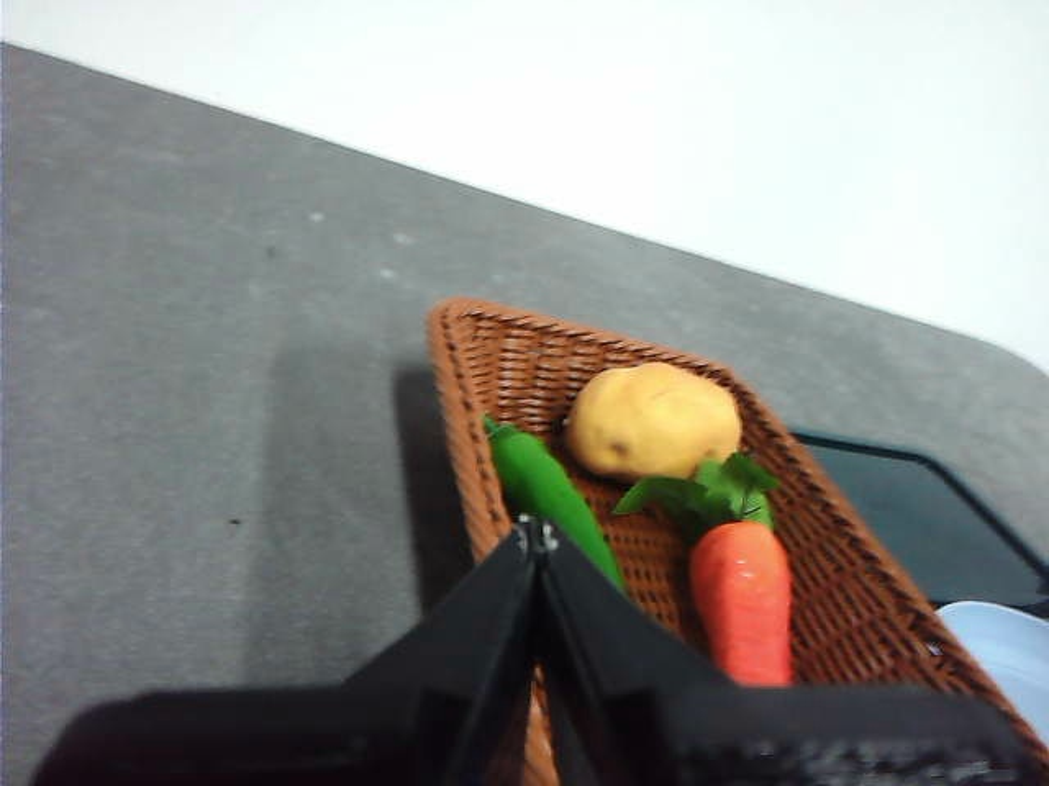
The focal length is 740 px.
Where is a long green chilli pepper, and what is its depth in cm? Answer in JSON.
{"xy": [536, 483], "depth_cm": 30.7}
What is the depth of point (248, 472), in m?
0.304
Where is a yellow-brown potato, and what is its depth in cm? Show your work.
Position in the image: (653, 418)
Opposite edges: (568, 426), (738, 415)
Size in pixels = sqrt((738 - 568)**2 + (426 - 415)**2) = 170 px
True size ~ 8.8 cm
Depth = focal length * true size / size in pixels = 740 * 8.8 / 170 = 38.3 cm
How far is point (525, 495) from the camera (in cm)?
30.6
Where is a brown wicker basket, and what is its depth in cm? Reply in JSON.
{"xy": [512, 364], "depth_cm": 39.2}
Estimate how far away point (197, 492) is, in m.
0.285
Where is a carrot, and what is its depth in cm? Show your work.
Position in the image: (738, 564)
Opposite edges: (696, 604), (789, 602)
Size in pixels = sqrt((789 - 696)**2 + (604 - 602)**2) = 93 px
True size ~ 3.7 cm
Depth = focal length * true size / size in pixels = 740 * 3.7 / 93 = 29.4 cm
